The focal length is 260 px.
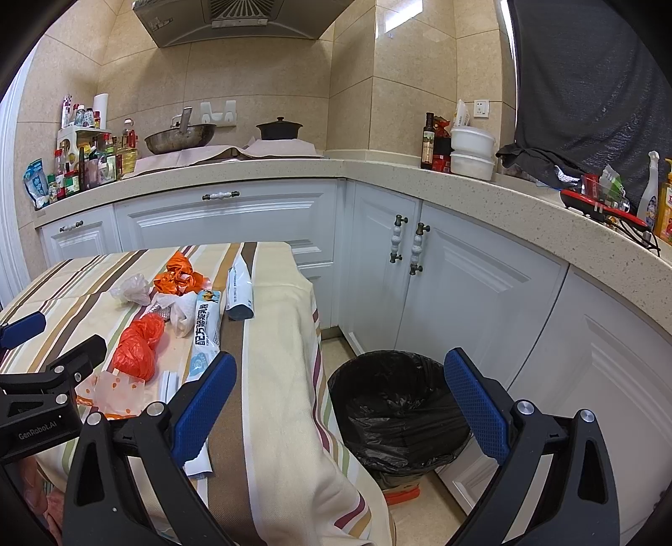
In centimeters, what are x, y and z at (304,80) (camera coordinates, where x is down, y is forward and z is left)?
(-105.3, 102.5, 18.2)

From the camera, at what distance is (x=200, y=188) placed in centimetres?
65.6

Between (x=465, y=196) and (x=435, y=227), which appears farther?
(x=435, y=227)

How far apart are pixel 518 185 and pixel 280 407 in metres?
0.97

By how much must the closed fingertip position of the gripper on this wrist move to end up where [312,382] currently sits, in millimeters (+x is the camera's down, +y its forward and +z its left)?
(59, 104, 27)

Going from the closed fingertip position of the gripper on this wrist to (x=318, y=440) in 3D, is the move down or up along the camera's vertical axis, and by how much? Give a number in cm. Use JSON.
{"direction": "down", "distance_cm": 8.3}

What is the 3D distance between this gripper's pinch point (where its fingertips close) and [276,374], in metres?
0.12

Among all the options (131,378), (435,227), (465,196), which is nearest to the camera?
(131,378)

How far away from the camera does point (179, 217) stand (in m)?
0.67

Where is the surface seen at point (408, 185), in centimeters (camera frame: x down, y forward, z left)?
(-20.3, 50.0, -14.3)

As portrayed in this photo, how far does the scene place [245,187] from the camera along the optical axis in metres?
0.71

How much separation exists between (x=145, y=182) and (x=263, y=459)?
2.587ft

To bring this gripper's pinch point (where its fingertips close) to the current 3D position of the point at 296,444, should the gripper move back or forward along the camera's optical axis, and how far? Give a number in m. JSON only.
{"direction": "forward", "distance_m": 0.031}

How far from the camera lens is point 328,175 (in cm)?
77.8

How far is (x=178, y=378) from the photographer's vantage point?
19.8 cm

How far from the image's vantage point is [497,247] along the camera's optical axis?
0.35 metres

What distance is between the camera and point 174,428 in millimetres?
58

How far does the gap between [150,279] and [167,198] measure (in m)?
0.41

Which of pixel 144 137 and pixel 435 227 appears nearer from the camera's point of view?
pixel 435 227

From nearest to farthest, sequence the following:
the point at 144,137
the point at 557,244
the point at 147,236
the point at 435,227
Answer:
the point at 557,244 < the point at 435,227 < the point at 147,236 < the point at 144,137

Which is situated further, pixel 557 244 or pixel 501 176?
pixel 501 176

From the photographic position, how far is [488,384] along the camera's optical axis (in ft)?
0.26

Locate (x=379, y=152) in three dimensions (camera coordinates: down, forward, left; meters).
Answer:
(-0.485, 0.868, -0.148)

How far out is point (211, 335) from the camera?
8.97 inches

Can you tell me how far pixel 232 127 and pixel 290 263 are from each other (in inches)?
40.56

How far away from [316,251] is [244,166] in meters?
0.39

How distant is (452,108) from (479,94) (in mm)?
157
